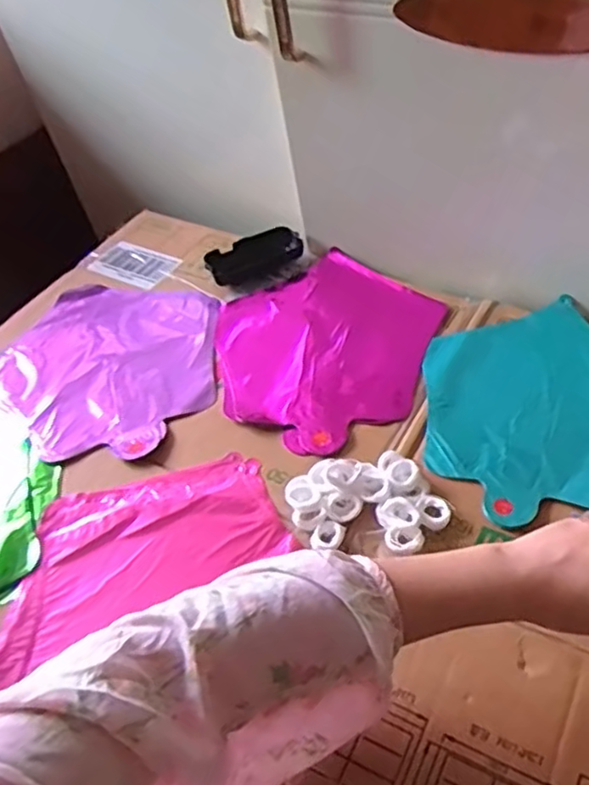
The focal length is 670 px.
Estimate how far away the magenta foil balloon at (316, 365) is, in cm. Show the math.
Edges: (220, 310), (412, 407)
Real size: about 21.9 cm
Size in pixels = sqrt((412 - 220)^2 + (407 - 310)^2) = 215 px
Depth = focal length * real size / size in pixels = 670 * 21.9 / 215 = 68.2 cm
